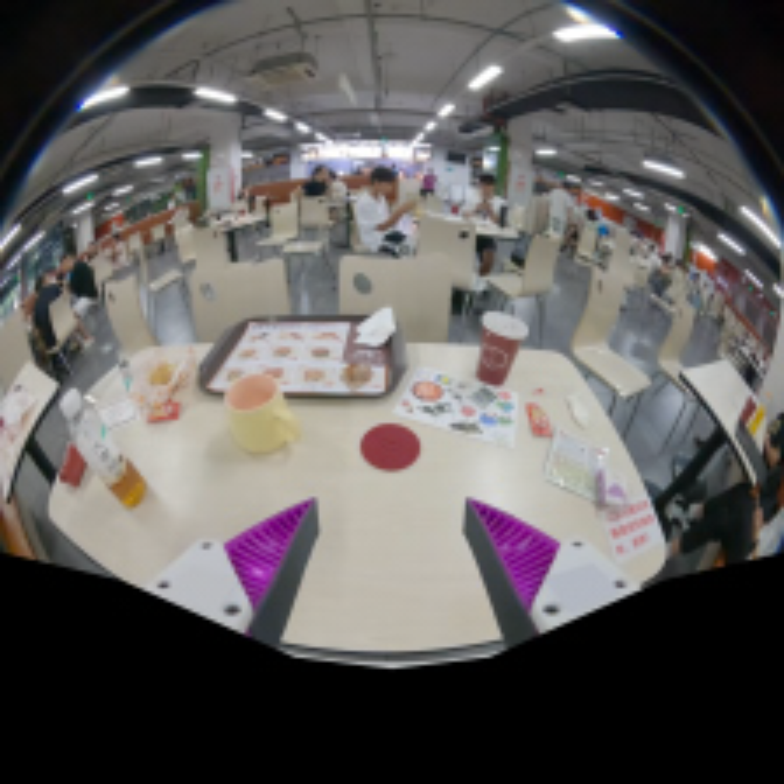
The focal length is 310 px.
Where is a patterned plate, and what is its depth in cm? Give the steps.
Location: (460, 407)
Endpoints: (409, 390), (517, 421)
Size in the image = √((517 - 409)² + (421 - 390)²) = 112 px
True size ≈ 20.4 cm
Distance from the camera = focal length × true size / size in the image = 310 × 20.4 / 112 = 56.5 cm
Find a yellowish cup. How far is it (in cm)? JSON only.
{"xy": [257, 411], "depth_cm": 38.3}
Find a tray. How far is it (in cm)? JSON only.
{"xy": [302, 358], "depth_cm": 61.4}
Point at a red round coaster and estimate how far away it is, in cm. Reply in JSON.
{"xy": [390, 446], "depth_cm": 46.1}
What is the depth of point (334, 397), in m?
0.534
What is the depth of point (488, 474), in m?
0.425
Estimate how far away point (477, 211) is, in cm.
260.1
